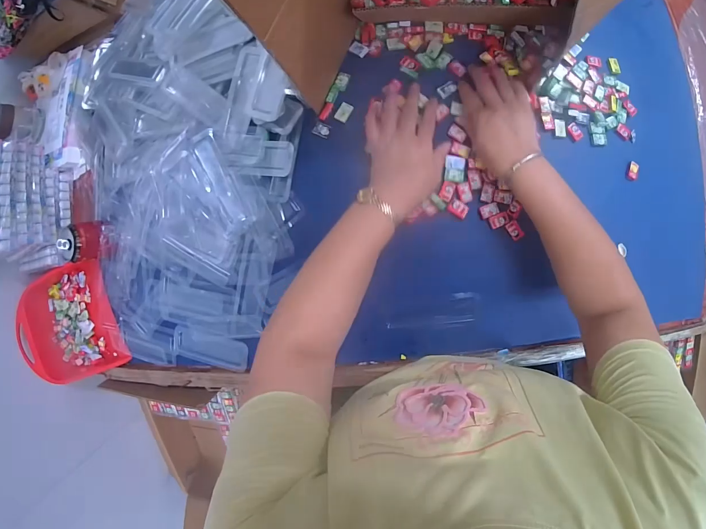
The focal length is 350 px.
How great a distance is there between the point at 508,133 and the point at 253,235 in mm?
352

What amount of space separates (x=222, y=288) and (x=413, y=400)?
1.098 feet

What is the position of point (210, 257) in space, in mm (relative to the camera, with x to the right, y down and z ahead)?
(-207, -11, 482)

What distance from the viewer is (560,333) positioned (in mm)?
450

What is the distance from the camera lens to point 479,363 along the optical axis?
360 mm

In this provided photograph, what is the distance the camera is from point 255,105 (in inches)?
16.00

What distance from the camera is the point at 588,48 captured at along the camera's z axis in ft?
1.222

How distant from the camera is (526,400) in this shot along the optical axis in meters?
0.248

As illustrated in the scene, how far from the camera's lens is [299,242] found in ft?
1.614

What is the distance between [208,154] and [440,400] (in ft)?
1.328

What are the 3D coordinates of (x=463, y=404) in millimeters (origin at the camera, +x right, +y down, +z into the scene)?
(88, 114, 260)

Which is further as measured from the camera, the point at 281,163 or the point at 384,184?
the point at 281,163

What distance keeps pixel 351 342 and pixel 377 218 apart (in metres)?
0.202

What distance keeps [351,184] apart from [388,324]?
0.209 m

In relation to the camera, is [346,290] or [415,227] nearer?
[346,290]

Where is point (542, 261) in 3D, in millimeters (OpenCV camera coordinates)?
(262, -5, 441)

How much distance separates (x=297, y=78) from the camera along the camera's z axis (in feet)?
1.015

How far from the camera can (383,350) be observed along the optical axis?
0.494 m

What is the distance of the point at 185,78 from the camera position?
0.410 metres

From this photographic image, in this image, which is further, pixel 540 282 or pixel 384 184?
pixel 540 282

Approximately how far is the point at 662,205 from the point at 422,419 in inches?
19.59
